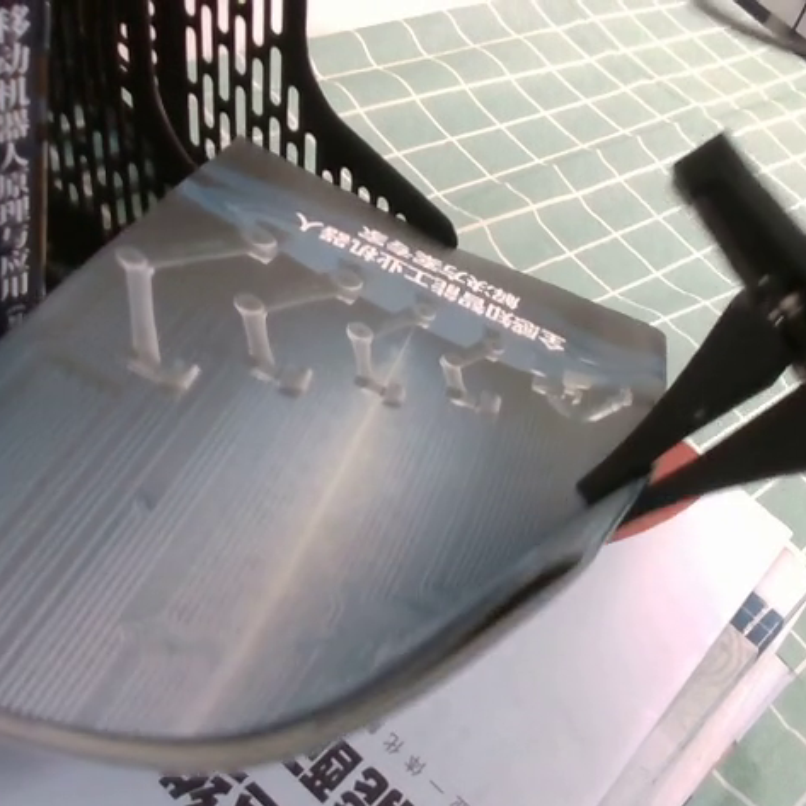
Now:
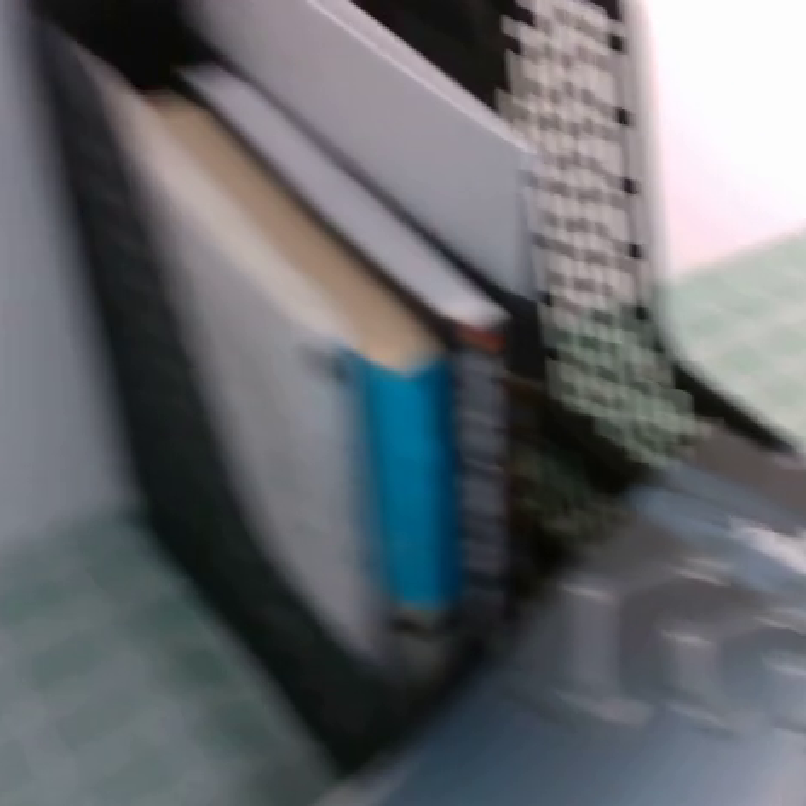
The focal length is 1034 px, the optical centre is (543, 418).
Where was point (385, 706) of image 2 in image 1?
out of view
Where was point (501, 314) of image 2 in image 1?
out of view
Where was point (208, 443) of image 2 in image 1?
out of view
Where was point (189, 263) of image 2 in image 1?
out of view
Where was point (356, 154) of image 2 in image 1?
out of view
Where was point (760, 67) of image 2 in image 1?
out of view
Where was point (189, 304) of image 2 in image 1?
out of view
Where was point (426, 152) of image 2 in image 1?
out of view
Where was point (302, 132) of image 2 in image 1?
out of view
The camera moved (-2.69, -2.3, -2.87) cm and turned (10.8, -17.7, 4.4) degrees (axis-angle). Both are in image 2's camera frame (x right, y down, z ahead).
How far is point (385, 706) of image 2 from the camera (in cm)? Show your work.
In image 1: out of view, so can't triangulate
Depth ≈ 40.8 cm
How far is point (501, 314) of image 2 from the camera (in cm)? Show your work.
In image 1: out of view, so can't triangulate
Depth ≈ 29.8 cm
